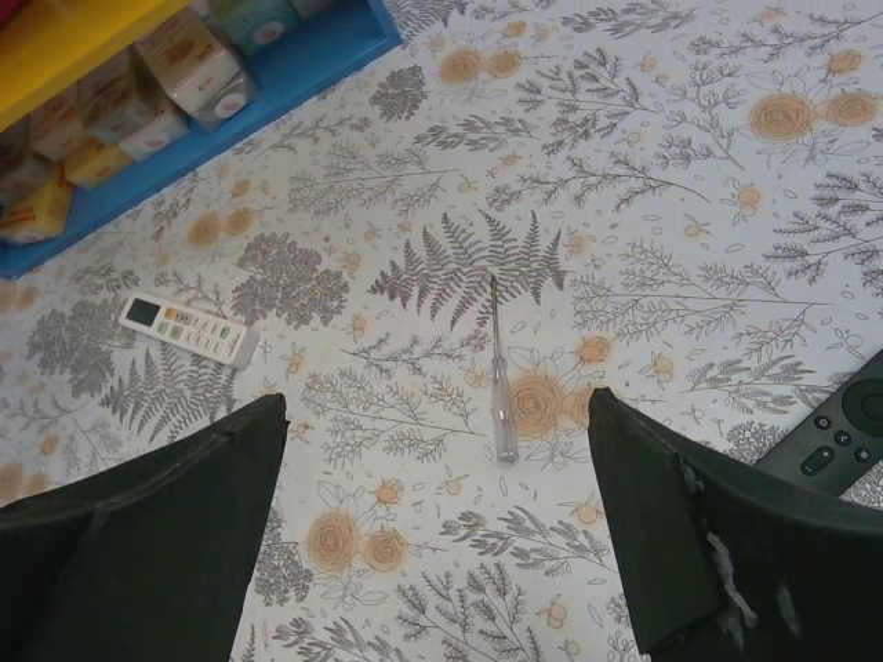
If the white remote at pixel 225,341 were shoved to the left across the picture, would it head toward the edge or the middle?
A) the middle B) the edge
B)

If an outpainting tool extended the scene outward past the white remote at pixel 225,341, away from the black remote control at pixel 832,448, which border would grow, right or left?
A) right B) left
B)

A sideways reach starts at the screwdriver at pixel 507,451 and ends at the black remote control at pixel 832,448. Which image direction is that, right or left?
A) left B) right
B)

